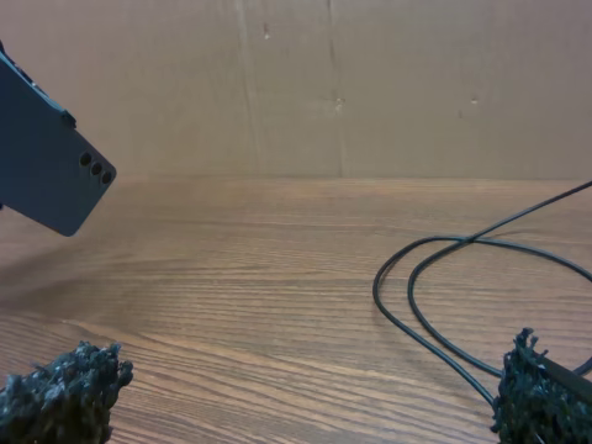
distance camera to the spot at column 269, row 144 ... 0.672 meters.
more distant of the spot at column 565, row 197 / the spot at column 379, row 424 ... The spot at column 565, row 197.
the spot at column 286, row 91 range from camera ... 0.618 meters.
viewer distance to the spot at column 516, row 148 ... 0.539 meters.
